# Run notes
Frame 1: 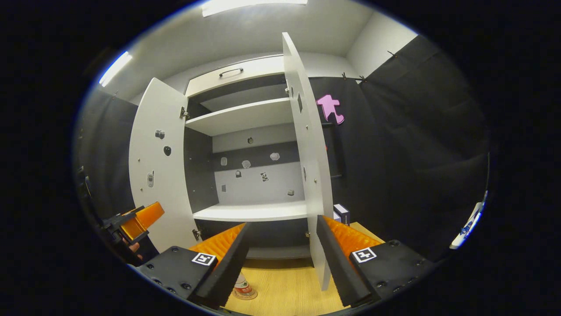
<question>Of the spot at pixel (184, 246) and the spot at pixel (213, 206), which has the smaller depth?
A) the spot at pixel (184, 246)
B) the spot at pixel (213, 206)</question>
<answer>A</answer>
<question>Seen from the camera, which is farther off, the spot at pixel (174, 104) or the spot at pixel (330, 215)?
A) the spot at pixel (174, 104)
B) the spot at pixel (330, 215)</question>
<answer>A</answer>
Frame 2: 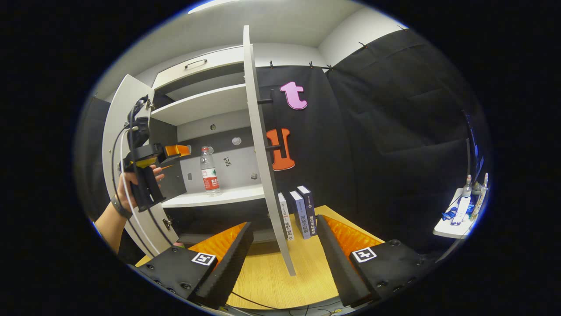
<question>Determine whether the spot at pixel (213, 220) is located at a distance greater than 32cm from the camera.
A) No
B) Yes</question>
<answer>B</answer>
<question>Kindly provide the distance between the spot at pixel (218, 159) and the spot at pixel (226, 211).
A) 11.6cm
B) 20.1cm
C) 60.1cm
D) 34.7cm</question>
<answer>D</answer>
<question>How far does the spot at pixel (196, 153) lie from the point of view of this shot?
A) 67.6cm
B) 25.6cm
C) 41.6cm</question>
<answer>A</answer>
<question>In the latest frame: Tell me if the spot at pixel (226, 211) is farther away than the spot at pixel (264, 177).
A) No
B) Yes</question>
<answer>B</answer>
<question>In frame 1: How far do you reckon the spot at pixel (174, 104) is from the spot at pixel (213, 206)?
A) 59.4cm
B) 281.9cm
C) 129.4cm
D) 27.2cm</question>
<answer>A</answer>
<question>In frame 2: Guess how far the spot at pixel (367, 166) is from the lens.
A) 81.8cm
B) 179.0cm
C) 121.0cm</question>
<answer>A</answer>
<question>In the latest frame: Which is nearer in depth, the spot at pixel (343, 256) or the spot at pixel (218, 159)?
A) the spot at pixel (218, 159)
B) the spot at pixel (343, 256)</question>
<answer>B</answer>
